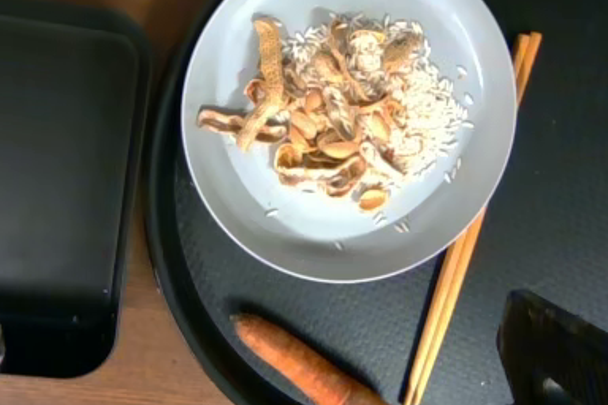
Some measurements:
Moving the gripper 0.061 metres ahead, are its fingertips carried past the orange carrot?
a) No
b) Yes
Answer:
a
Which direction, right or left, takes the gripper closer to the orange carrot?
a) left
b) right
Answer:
b
